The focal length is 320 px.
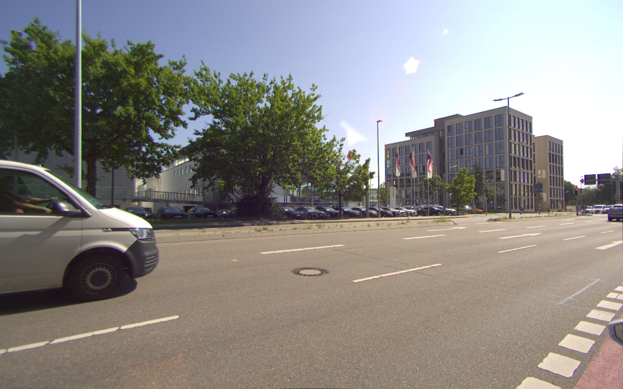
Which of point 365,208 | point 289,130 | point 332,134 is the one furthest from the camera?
point 365,208

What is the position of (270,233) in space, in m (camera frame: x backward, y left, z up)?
(-12.20, 1.65, -1.34)

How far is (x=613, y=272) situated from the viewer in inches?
264

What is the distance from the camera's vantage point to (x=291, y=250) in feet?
28.5

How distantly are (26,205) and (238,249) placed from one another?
473cm

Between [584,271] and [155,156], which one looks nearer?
[584,271]

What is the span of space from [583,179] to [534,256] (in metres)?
66.7

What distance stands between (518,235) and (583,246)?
9.76ft

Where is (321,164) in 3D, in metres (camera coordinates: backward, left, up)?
(-28.37, -0.70, 2.79)

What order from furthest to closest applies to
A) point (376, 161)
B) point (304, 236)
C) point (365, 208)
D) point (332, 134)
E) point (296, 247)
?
point (365, 208) > point (376, 161) > point (332, 134) > point (304, 236) > point (296, 247)

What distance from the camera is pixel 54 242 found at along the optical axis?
4.29m

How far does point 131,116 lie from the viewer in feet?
55.5

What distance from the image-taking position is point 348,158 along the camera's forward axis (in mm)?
34618

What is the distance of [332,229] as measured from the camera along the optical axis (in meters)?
14.0

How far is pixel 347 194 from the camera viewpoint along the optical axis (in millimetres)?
35245

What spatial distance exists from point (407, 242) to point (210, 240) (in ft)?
21.0

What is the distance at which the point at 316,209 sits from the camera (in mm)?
33599

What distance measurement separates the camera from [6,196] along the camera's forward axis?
4.77 meters

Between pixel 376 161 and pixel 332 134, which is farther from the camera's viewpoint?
pixel 376 161

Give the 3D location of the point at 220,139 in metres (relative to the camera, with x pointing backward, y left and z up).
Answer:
(-23.20, 6.75, 4.00)

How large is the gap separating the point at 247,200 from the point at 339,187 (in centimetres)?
946

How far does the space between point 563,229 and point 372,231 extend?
11.1 meters

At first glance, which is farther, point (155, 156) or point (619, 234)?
point (155, 156)
